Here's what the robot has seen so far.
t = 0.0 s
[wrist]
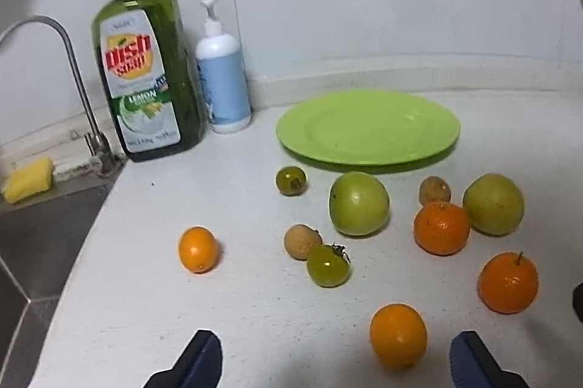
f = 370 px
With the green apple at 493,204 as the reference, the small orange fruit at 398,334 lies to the left in the picture.
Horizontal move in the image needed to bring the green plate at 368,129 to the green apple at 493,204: right.
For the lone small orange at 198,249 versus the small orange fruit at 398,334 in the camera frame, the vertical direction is up.
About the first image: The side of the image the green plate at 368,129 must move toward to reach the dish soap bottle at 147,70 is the left.
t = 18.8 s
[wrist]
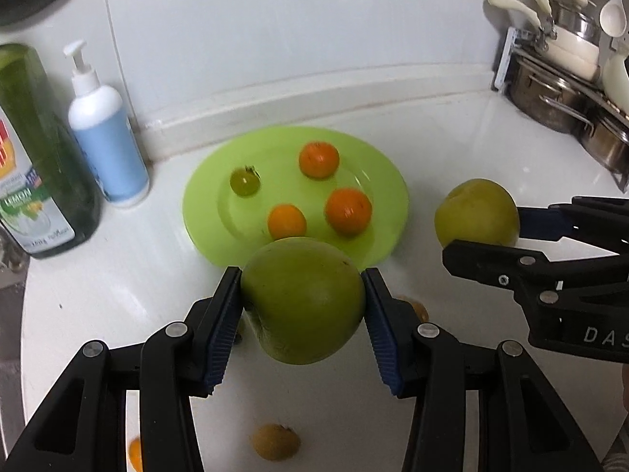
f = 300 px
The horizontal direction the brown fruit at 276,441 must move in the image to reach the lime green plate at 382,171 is right.
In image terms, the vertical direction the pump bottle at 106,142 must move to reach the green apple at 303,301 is down.
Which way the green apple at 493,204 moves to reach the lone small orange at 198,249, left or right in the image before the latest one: left.
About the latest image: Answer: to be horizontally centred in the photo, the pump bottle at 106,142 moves right.
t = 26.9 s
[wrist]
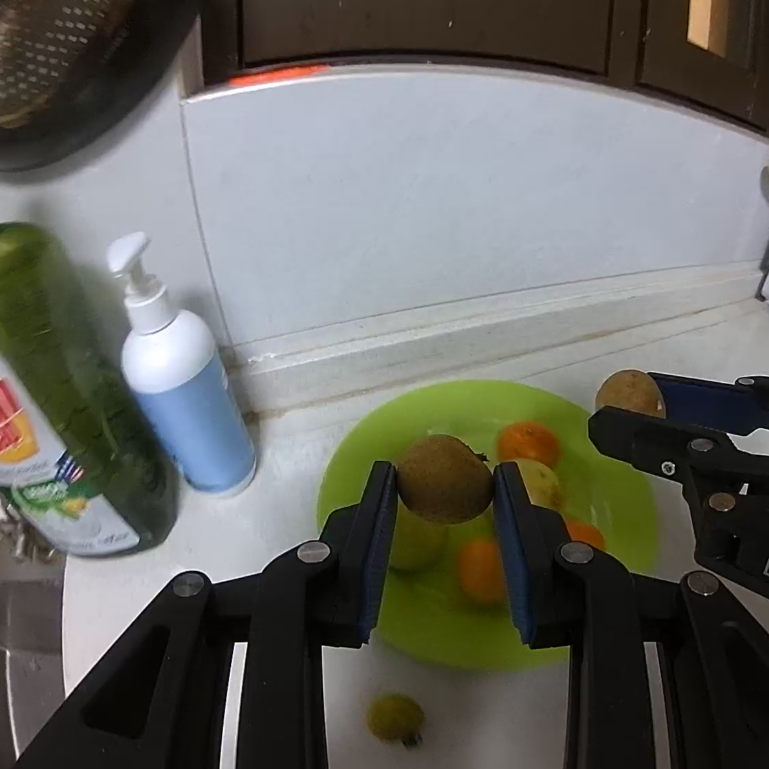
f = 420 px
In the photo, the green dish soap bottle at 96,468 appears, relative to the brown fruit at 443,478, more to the left.
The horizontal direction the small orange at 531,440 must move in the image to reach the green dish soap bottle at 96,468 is left.
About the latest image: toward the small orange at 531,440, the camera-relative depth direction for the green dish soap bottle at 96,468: farther
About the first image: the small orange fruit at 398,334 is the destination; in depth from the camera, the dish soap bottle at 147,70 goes closer
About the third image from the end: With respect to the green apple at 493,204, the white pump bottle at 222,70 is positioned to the left in the frame.
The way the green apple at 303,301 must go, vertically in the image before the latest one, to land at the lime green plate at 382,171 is up.
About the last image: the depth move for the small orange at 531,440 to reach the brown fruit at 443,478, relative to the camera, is closer
